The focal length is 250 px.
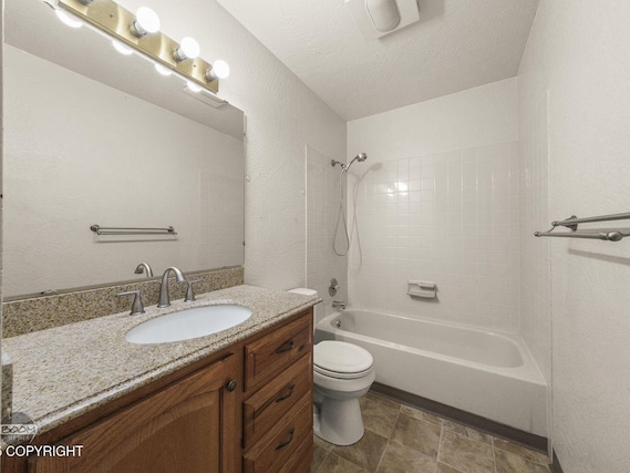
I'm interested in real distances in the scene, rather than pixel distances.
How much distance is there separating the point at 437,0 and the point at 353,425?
232 cm

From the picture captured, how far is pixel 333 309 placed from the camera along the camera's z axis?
2.29m

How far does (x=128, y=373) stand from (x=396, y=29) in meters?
1.93

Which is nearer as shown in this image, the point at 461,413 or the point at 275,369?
the point at 275,369

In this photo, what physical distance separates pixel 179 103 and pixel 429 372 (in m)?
2.05

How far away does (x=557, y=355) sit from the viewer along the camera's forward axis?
1160 mm

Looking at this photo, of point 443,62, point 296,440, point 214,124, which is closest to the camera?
point 296,440

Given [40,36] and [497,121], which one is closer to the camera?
[40,36]

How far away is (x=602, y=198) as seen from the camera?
2.57ft

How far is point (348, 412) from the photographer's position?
141 centimetres

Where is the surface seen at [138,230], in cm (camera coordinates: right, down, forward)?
(-71, -2, 99)

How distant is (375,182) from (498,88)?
3.77 feet

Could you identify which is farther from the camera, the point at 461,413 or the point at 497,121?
the point at 497,121

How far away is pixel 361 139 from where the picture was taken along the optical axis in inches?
99.2

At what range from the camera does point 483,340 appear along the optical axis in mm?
1921

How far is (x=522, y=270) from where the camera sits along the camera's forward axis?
70.8 inches

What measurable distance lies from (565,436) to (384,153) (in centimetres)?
217

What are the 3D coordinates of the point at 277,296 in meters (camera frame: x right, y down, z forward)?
(-0.18, 0.29, 1.18)

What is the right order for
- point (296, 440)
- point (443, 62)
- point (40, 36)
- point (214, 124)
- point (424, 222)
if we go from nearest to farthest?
1. point (40, 36)
2. point (296, 440)
3. point (214, 124)
4. point (443, 62)
5. point (424, 222)

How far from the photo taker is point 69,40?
2.73 feet

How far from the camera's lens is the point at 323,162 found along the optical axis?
2178 millimetres

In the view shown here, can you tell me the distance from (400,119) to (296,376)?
2.29 metres

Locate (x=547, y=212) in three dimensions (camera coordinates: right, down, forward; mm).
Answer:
(1201, -126, 1276)
